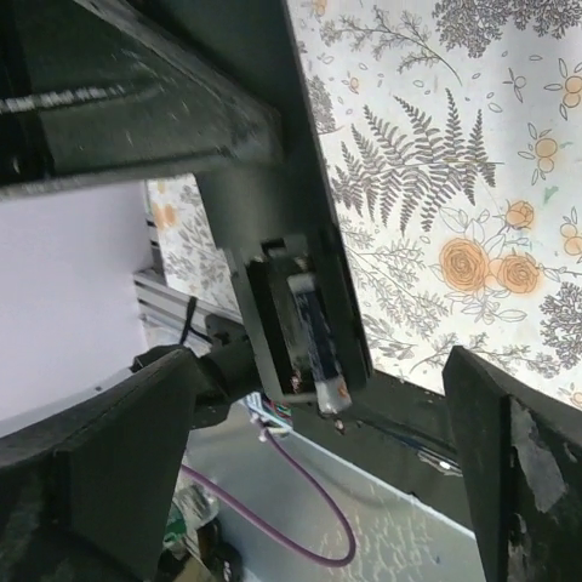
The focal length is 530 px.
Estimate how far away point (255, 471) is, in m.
0.717
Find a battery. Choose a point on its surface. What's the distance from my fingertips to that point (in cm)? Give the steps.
Where the fingertips would meet: at (319, 361), depth ≈ 14.9 cm
Battery: at (330, 382), depth ≈ 16.2 cm
Forward = object depth - fingertip depth = 16.2 - 14.9 = 1.3 cm
Right of the fingertips ≈ 0.3 cm
Down from the fingertips ≈ 0.8 cm
Total distance = √(forward² + right² + down²) = √(1.3² + 0.3² + 0.8²) = 1.6 cm
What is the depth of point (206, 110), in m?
0.138
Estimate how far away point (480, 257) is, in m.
0.365
